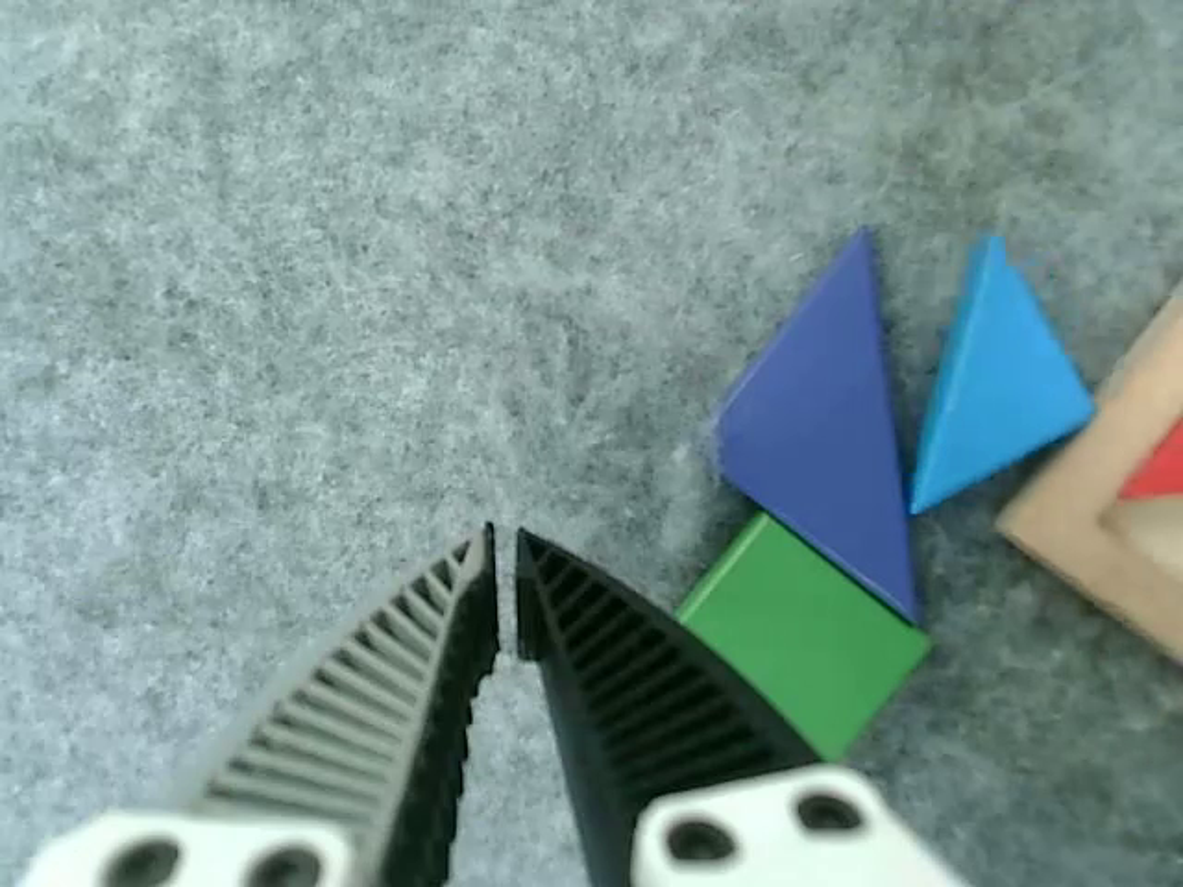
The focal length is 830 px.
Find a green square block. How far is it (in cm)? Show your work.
Pixel: (804, 631)
Edge pixels: (715, 564), (883, 703)
Size in the image = √((883 - 715)² + (703 - 564)²) = 218 px
Physical size ≈ 3.5 cm
Distance = focal length × physical size / size in the image = 830 × 3.5 / 218 = 13.3 cm
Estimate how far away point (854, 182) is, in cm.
14.7
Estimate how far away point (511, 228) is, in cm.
15.2
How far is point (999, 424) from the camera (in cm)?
13.7
